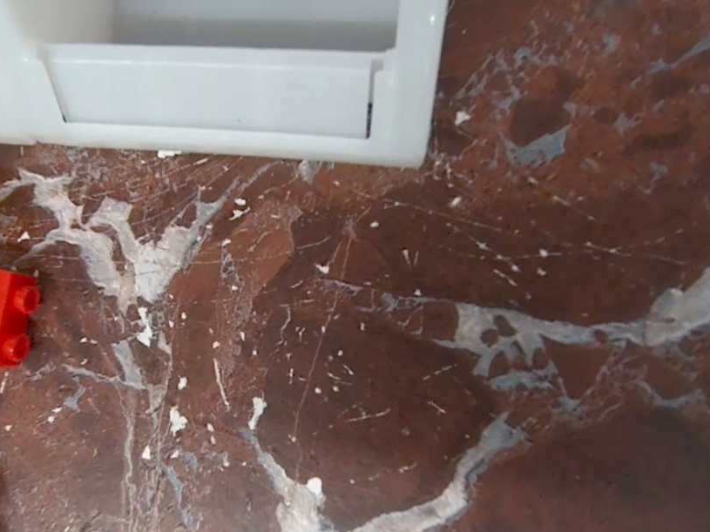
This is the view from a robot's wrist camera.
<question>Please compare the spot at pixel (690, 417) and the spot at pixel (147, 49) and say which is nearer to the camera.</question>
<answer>The spot at pixel (147, 49).</answer>
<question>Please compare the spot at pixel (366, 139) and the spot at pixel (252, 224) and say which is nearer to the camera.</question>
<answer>The spot at pixel (366, 139).</answer>
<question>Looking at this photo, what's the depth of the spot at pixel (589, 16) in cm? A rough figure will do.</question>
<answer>About 20cm.</answer>
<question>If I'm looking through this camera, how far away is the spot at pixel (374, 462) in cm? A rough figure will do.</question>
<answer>About 19cm.</answer>
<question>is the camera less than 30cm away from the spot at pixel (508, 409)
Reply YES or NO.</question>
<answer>YES.</answer>
